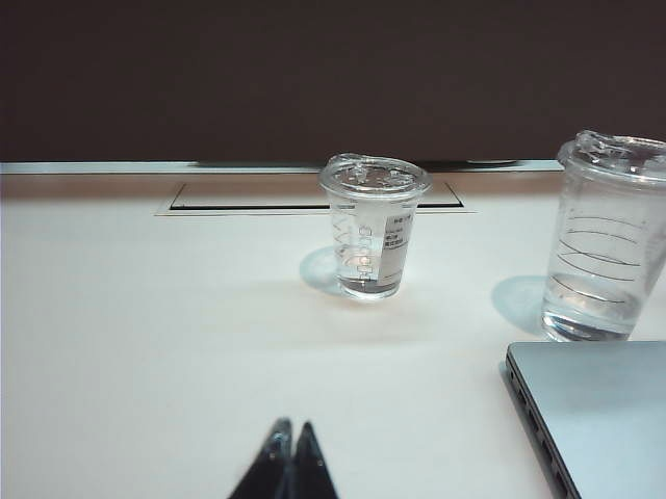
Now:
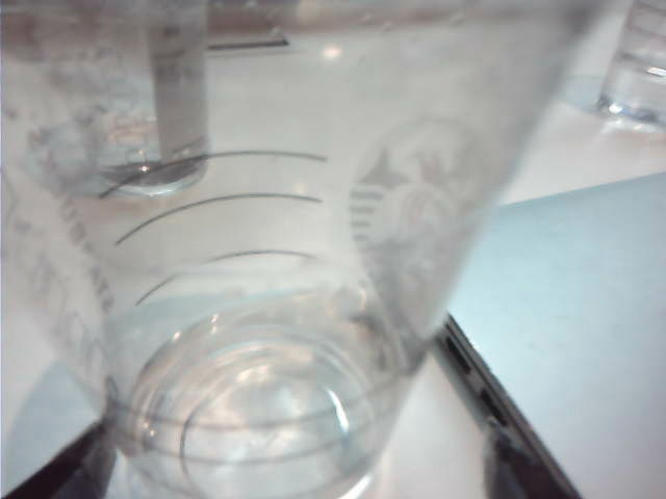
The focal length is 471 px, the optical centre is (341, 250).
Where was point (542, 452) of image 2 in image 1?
[564, 473]
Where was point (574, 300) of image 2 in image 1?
[618, 406]
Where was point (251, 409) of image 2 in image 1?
[410, 419]
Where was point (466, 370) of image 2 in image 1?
[536, 428]
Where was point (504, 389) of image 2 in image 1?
[552, 439]
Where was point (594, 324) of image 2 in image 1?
[626, 422]
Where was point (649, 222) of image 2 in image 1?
out of view
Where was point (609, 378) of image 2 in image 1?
[621, 450]
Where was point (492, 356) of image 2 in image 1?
[550, 422]
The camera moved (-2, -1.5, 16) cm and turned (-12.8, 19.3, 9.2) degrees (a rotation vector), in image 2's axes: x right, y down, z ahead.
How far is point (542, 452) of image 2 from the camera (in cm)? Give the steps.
Match in image 1: (564, 473)
Lens distortion: small
Corrected for the turn = (564, 473) rotated by (12.8, -19.3, -9.2) degrees = (402, 320)
Parallax in x = 402 - 542 = -140 px
Pixels from centre = 402 - 341 = 61 px
Depth = (focal length * move right - pixels from centre * move ahead) / parallax = (471 * (-2) - 61 * 16) / (-140) = (-942 - 976) / (-140) = -1918 / (-140) = 13.7 cm
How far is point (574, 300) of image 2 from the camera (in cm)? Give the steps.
Match in image 1: (618, 406)
Lens distortion: small
Corrected for the turn = (618, 406) rotated by (12.8, -19.3, -9.2) degrees = (438, 256)
Parallax in x = 438 - 574 = -136 px
Pixels from centre = 438 - 341 = 97 px
Depth = (focal length * move right - pixels from centre * move ahead) / parallax = (471 * (-2) - 97 * 16) / (-136) = (-942 - 1552) / (-136) = -2494 / (-136) = 18.3 cm
